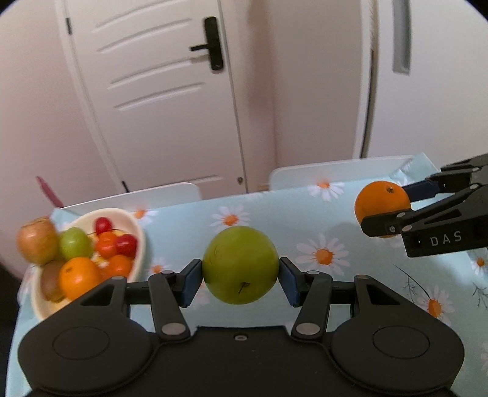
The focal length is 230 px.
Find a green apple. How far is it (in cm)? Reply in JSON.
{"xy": [241, 265], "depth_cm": 12.3}
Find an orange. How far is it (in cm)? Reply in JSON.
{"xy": [80, 274], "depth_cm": 20.1}
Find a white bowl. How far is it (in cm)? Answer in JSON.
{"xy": [122, 219], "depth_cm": 29.8}
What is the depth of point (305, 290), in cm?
10.1
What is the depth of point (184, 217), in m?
0.322
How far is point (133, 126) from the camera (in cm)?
107.5
